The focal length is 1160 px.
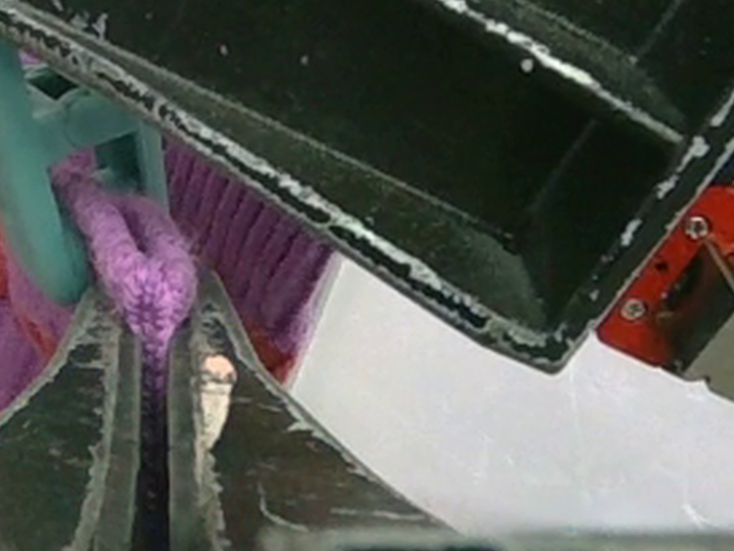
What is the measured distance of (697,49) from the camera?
10.4 centimetres

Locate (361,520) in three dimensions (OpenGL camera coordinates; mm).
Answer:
(-1, -15, -77)

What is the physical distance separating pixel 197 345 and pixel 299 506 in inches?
1.53

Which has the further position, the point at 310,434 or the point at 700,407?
the point at 700,407

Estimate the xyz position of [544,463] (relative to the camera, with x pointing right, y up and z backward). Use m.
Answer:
(0.101, -0.110, -0.730)

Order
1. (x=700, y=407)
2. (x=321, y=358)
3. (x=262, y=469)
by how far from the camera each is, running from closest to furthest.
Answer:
(x=262, y=469)
(x=700, y=407)
(x=321, y=358)

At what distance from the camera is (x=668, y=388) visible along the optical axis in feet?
2.198

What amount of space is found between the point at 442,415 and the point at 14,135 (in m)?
0.670

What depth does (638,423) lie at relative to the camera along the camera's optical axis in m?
0.684

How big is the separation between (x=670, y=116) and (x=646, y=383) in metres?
0.594

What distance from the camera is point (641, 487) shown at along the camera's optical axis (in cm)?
68.9

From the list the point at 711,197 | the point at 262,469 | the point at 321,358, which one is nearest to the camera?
the point at 262,469

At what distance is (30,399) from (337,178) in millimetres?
35

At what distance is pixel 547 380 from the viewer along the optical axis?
72.4cm

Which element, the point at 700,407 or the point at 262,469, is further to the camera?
the point at 700,407

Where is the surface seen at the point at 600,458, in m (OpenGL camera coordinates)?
(0.129, -0.102, -0.705)

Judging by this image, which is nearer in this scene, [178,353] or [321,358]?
[178,353]

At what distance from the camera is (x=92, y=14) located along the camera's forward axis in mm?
107

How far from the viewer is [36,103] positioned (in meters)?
0.126

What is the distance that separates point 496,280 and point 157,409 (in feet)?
0.110

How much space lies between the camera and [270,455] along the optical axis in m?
0.090

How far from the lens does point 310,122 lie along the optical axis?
112 millimetres

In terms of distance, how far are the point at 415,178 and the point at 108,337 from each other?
0.114ft
